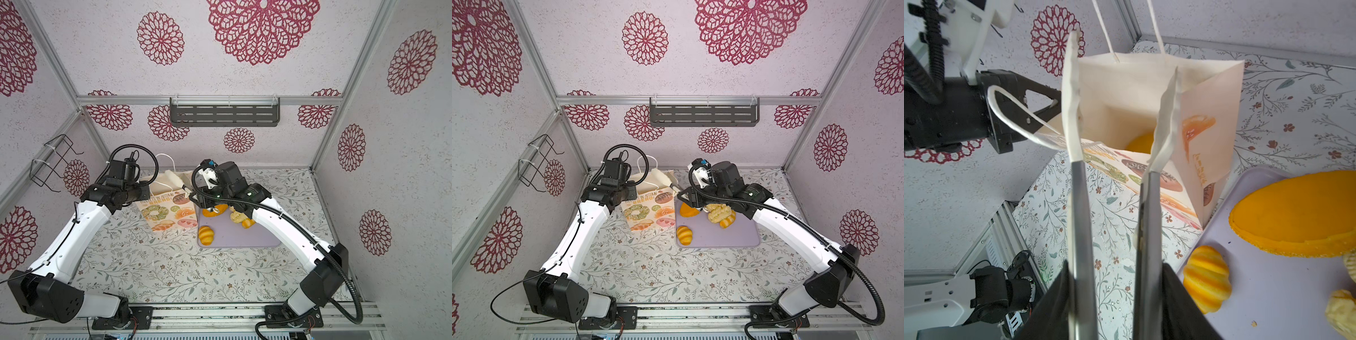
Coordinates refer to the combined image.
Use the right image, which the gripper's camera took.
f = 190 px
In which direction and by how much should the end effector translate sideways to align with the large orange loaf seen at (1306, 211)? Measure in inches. 9.8 in right
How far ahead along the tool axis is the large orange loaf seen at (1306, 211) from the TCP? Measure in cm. 13.2 cm
